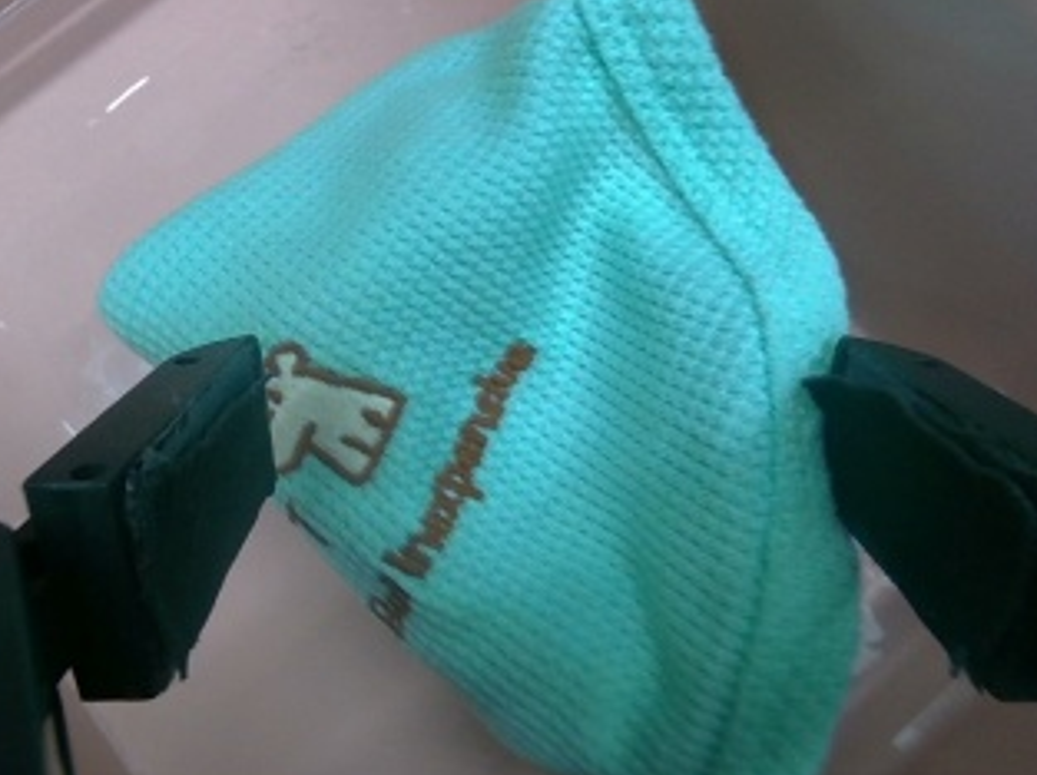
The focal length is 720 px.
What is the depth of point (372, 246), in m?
0.114
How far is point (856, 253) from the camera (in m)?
0.148
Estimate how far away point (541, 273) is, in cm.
10.9
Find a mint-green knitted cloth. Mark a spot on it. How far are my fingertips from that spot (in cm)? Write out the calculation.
Where the fingertips would meet: pixel (554, 400), depth: about 11.2 cm
Mint-green knitted cloth: pixel (518, 263), depth: about 10.9 cm
Forward = object depth - fingertip depth = 10.9 - 11.2 = -0.3 cm
Right of the fingertips: about -0.6 cm
Down from the fingertips: about -2.1 cm
Total distance = sqrt(forward^2 + right^2 + down^2) = sqrt((-0.3)^2 + (-0.6)^2 + (-2.1)^2) = 2.2 cm
